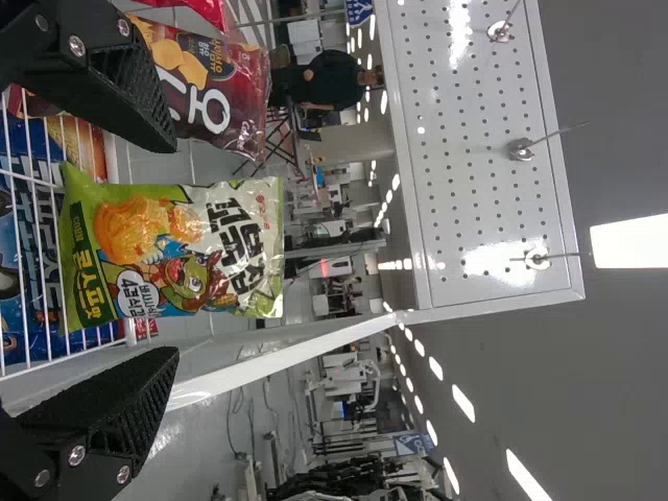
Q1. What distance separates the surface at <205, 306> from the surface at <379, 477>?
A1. roughly 385.1 centimetres

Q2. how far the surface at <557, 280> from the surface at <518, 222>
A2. roughly 8.0 centimetres

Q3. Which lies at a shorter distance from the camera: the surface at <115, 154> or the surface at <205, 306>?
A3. the surface at <205, 306>

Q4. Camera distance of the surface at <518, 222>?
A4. roughly 47.6 centimetres

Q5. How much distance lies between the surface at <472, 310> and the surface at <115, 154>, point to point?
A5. roughly 46.2 centimetres

